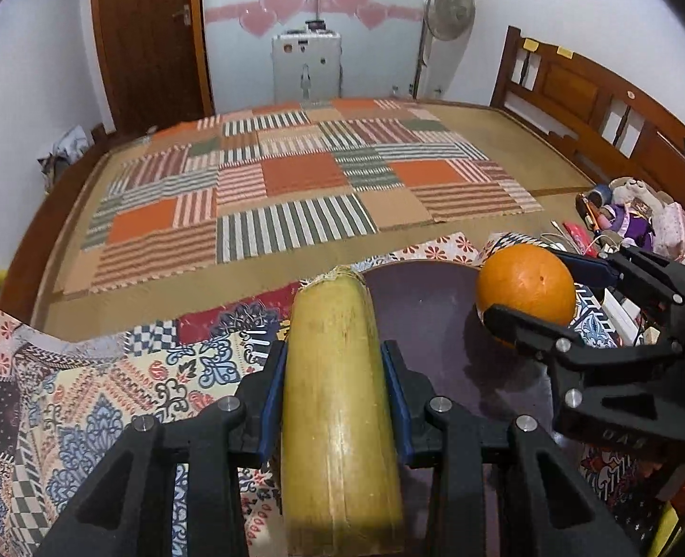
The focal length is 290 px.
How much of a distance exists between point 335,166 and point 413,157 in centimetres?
22.3

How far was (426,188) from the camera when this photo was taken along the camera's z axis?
2.075 feet

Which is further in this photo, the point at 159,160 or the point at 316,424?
the point at 159,160

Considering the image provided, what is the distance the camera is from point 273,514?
11.5 centimetres

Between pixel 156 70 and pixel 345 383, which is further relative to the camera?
pixel 156 70

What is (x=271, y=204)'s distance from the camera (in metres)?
0.566

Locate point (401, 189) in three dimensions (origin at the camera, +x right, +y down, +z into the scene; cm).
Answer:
(13.3, -19.9, 62.2)

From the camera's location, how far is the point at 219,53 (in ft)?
4.151

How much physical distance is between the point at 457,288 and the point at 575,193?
3.125 ft

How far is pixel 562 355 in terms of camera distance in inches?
3.56

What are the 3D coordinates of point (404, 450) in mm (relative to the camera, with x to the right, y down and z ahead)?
(16, 44, 64)

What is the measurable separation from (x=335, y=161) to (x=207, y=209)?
1.081 ft

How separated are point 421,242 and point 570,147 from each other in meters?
1.101

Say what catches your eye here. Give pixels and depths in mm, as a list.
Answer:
- yellow banana (341, 420): 75 mm

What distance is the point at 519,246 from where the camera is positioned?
0.146 metres

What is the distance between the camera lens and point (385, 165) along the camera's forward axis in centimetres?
68.6

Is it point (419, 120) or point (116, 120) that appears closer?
point (419, 120)

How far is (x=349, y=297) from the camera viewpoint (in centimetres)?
11.0
